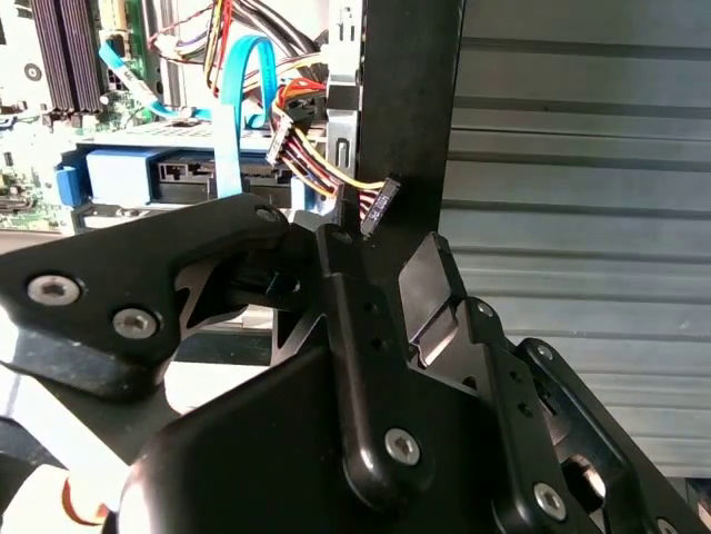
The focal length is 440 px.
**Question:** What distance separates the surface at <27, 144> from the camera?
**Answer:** 0.330 metres

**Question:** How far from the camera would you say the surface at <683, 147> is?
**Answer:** 0.342 metres

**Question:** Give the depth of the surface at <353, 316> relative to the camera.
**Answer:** 0.085 metres

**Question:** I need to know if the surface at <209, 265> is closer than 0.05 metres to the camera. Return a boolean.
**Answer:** false

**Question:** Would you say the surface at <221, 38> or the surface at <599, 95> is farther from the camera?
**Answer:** the surface at <599, 95>

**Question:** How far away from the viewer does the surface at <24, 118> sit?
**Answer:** 0.323 metres

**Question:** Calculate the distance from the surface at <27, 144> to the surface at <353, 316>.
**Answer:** 0.363 metres

